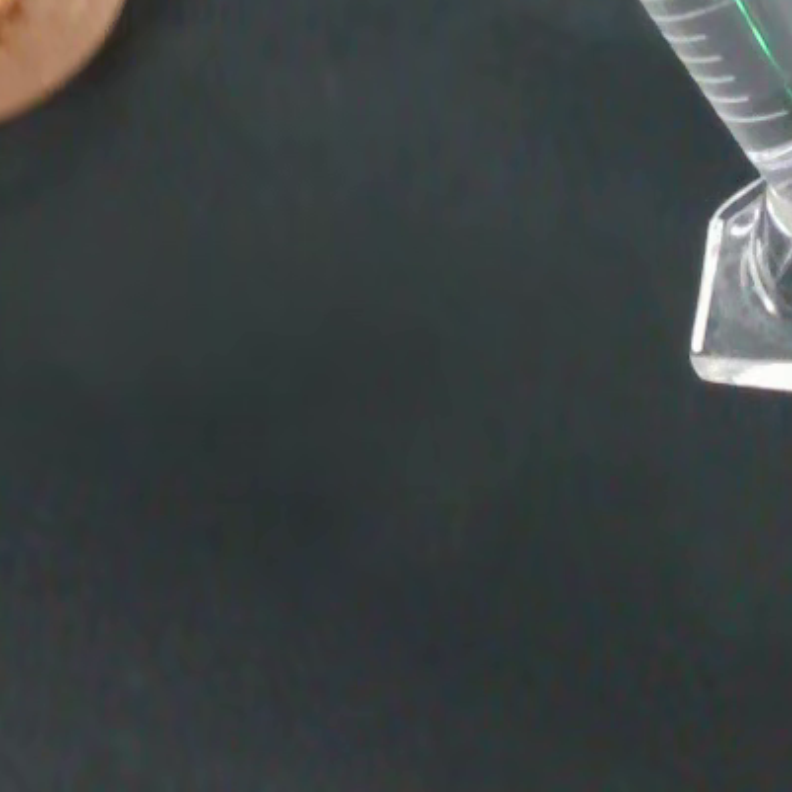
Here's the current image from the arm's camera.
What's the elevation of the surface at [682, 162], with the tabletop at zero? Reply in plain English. Its height is 0.0 cm.
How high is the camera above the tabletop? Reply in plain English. The camera is at 20.7 cm.
